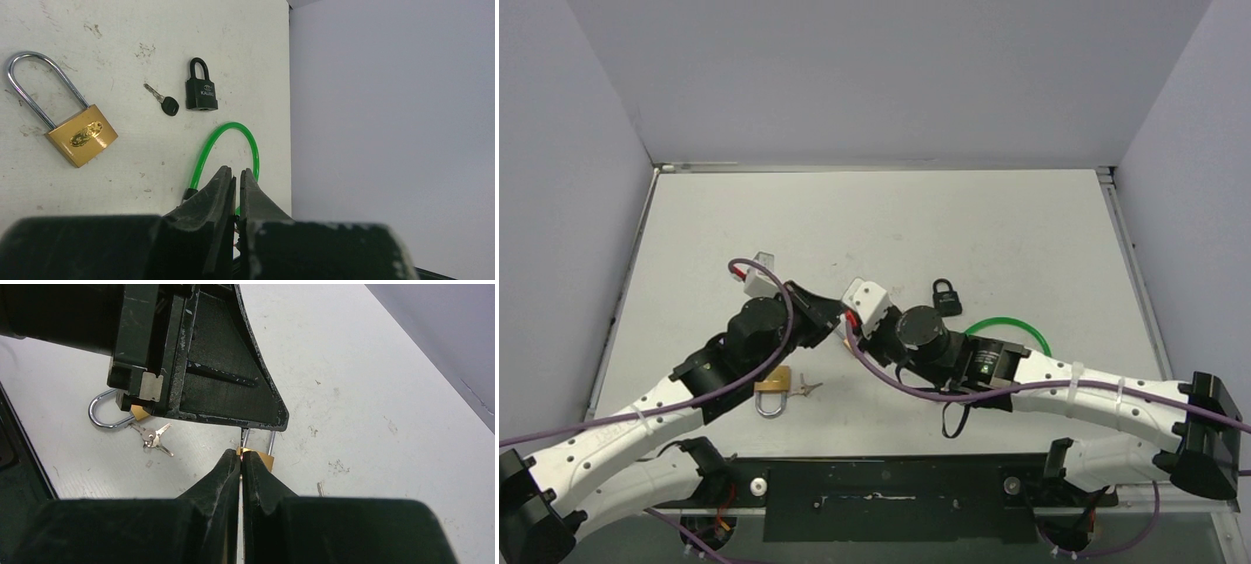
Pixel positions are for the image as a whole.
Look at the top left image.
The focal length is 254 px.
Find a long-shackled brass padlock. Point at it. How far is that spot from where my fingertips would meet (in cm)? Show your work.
Where the fingertips would meet: at (237, 172), depth ≈ 14.9 cm
Long-shackled brass padlock: at (81, 133), depth ≈ 26.1 cm
Ahead = object depth − fingertip depth = 26.1 − 14.9 = 11.2 cm
Right of the fingertips ≈ -16.6 cm
Down from the fingertips ≈ -2.7 cm
Distance = √(ahead² + right² + down²) = √(11.2² + (-16.6)² + (-2.7)²) = 20.2 cm
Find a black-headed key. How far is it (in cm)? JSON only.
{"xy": [165, 103], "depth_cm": 37.1}
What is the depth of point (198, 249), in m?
0.050
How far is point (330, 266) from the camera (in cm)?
3.0
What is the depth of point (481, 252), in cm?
58.7
